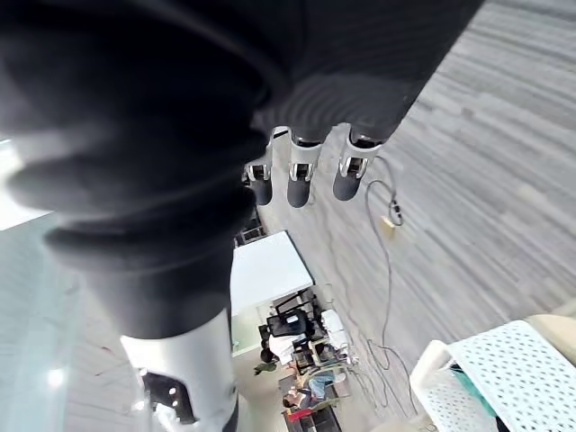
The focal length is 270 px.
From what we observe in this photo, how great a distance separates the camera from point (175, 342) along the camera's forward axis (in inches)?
3.03

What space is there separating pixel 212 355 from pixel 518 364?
432 mm

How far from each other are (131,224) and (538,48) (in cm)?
90.4

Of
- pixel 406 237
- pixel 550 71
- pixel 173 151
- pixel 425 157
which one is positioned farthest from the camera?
pixel 406 237

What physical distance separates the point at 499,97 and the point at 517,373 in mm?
715

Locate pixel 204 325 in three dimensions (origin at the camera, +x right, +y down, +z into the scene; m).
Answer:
(-0.022, 0.028, 0.078)

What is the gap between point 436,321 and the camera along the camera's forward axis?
1387mm

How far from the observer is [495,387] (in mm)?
326

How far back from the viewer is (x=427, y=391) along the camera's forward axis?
52.8 centimetres

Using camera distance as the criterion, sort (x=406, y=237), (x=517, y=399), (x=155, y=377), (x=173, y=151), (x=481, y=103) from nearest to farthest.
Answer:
(x=173, y=151) < (x=155, y=377) < (x=517, y=399) < (x=481, y=103) < (x=406, y=237)

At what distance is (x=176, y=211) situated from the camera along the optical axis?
5.3cm

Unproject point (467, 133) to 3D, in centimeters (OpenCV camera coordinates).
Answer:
(58.3, -29.2, 84.6)

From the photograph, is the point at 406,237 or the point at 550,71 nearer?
the point at 550,71

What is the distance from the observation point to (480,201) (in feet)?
2.96

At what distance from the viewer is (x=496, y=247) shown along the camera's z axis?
0.91 metres

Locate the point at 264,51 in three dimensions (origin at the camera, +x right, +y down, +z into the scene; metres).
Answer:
(-0.003, -0.028, 0.044)

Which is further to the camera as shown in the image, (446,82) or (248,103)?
(446,82)

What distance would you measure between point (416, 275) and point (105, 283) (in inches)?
61.59

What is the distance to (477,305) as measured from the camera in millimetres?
1090

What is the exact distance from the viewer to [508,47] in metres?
0.65

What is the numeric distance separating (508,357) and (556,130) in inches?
23.50

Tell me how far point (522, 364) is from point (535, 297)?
2.318 ft
